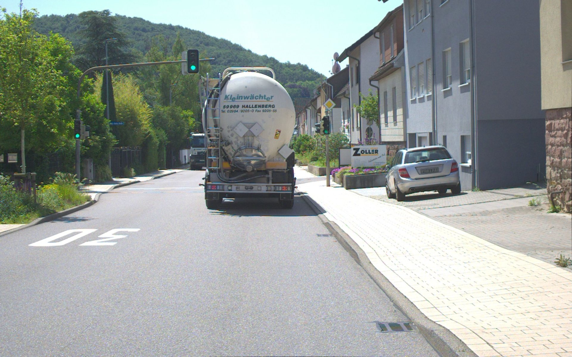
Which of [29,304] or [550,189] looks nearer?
[29,304]

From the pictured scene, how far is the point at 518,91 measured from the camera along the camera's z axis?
2790cm

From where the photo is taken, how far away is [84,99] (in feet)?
147

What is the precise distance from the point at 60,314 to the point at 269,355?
9.68 ft

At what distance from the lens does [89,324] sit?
9.45 metres

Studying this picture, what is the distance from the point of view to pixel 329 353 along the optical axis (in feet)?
26.3

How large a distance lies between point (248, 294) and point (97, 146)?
41.2 metres

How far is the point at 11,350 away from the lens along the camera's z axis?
816 cm

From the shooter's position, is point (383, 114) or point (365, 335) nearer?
point (365, 335)

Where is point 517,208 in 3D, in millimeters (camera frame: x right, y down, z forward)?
(4852, 694, 21235)

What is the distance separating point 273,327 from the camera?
30.4 feet

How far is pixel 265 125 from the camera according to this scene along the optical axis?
2673 centimetres

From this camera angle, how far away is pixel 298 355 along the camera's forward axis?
26.2 ft

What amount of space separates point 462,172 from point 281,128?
4.97 meters

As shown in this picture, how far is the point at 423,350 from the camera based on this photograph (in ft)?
26.8

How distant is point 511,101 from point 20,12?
1332 centimetres

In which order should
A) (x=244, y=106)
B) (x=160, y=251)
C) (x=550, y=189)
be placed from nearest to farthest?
(x=160, y=251), (x=550, y=189), (x=244, y=106)

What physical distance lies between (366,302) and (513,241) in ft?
17.6

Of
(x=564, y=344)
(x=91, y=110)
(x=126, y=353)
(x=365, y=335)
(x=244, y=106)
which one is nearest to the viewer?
(x=564, y=344)

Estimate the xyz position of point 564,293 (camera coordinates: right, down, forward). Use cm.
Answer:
(276, 116, 1006)

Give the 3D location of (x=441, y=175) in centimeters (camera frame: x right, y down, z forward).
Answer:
(418, 2, 2720)

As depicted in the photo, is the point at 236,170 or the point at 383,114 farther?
the point at 383,114

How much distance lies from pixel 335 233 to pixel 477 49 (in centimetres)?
1117
